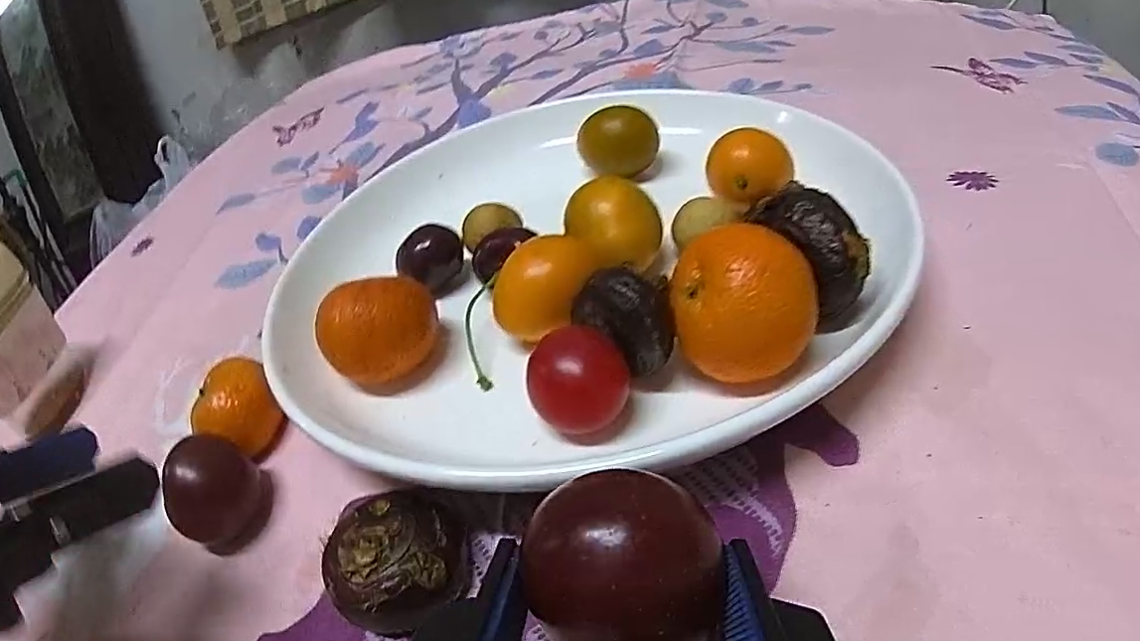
How wide must the gripper open to fit around the red cherry tomato near (579, 386) (mm)?

Around 28 millimetres.

Range to the red cherry tomato near (579, 386) (mm)?

Around 163 millimetres.

between the dark round fruit near (618, 548) and the white plate near (441, 430) which is further from camera

The white plate.

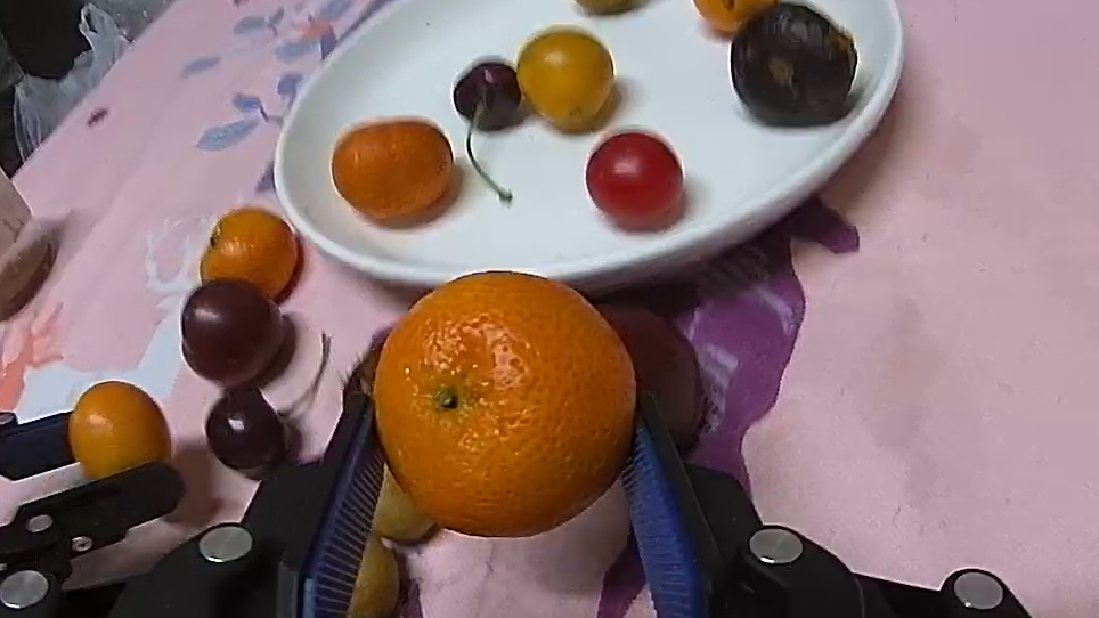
How wide must the gripper open to fit around the tangerine near (502, 382) (mm)?

Around 42 millimetres.

Range to the white plate near (749, 171) (mm)?

Around 224 millimetres.

between the tangerine near (502, 382) and the wrinkled fruit near (794, 57) which is further from camera

The wrinkled fruit.

